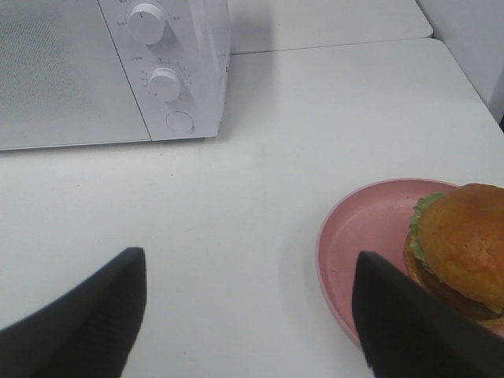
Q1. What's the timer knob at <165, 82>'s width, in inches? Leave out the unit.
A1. 1.5

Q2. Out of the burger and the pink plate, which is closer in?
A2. burger

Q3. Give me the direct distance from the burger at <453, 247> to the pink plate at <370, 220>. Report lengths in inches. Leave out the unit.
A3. 5.9

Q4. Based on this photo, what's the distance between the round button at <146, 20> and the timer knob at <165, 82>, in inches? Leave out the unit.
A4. 2.8

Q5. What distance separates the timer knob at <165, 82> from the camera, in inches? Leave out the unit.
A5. 17.5

